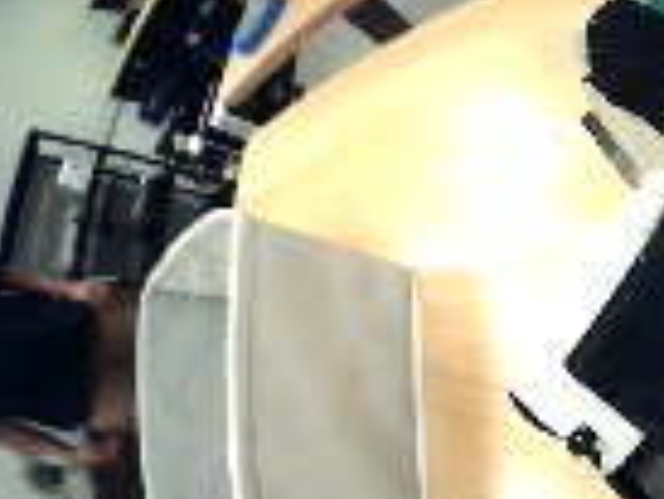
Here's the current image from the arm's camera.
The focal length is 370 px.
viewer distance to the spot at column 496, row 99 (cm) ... 28.5
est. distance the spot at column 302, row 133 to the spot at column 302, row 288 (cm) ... 35.3
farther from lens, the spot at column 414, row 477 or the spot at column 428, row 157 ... spot at column 428, row 157
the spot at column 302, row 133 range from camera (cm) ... 52.3
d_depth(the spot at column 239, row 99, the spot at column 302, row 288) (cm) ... 40.7
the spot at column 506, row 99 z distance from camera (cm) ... 27.8
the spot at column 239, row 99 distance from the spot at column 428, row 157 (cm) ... 42.9
